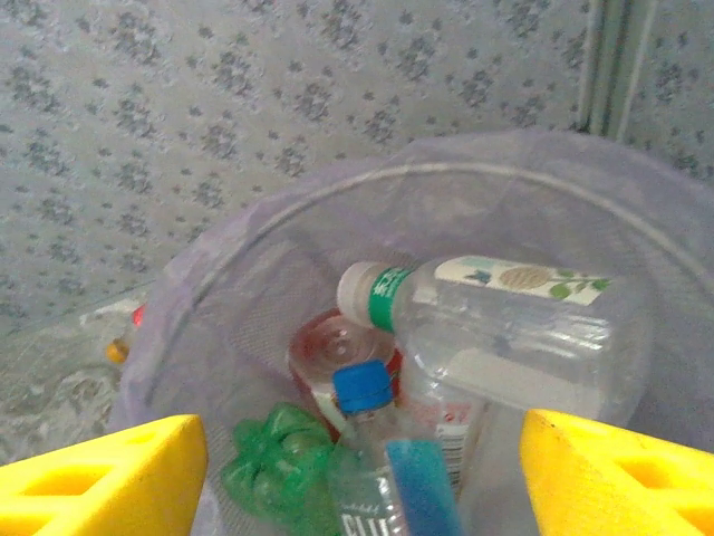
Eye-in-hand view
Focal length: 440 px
| nearer the camera, the point at (58, 156) or the point at (243, 443) | The point at (243, 443) |
| the point at (19, 343) distance from lens | 69.1 cm |
| depth at the point at (150, 152) | 48.5 cm |
| depth at the point at (238, 89) | 44.2 cm |
| depth reading for the point at (74, 210) | 53.5 cm |
| sensor-to-point at (510, 254) distance | 22.9 cm |
| the point at (19, 343)–the point at (243, 443) distance | 65.0 cm |
